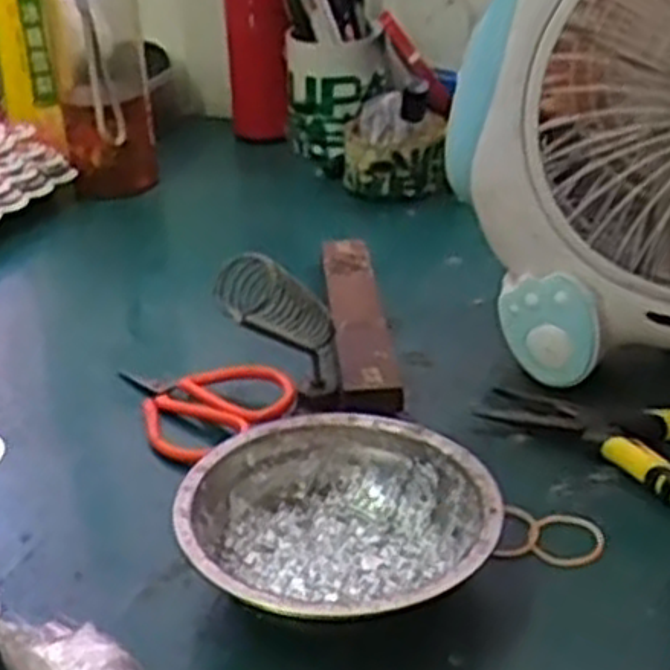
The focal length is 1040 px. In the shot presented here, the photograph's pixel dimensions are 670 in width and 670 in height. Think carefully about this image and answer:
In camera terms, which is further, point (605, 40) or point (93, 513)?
point (605, 40)

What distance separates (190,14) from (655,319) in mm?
579

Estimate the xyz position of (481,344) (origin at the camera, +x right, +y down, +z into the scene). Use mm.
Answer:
(81, 6, 590)

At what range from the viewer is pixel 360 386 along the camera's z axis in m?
0.521

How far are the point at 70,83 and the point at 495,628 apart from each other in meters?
0.621

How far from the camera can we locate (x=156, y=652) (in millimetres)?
400

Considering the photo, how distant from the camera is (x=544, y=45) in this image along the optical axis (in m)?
0.497

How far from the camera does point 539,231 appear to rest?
1.728 ft

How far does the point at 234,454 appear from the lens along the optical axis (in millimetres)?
454

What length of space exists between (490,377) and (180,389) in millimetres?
166

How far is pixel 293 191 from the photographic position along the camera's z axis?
864 mm

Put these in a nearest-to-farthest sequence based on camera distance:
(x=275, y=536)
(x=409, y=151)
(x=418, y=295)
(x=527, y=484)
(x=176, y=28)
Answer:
1. (x=275, y=536)
2. (x=527, y=484)
3. (x=418, y=295)
4. (x=409, y=151)
5. (x=176, y=28)

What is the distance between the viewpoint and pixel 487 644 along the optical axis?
0.400 meters

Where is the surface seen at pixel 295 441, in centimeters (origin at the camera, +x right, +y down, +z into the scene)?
(-1.8, 4.8, 46.7)

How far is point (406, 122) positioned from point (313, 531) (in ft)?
1.288

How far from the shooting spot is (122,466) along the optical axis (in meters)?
0.509

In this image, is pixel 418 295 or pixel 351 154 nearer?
pixel 418 295

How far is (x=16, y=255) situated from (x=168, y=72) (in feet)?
0.967

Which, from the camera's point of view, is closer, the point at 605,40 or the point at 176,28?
the point at 605,40

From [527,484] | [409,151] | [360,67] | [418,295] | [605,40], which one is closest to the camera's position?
[527,484]

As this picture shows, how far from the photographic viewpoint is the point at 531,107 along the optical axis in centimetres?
50.2

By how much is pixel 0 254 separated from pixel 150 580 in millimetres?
388

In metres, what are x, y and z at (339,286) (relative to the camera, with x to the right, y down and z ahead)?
(0.002, -0.029, 0.628)
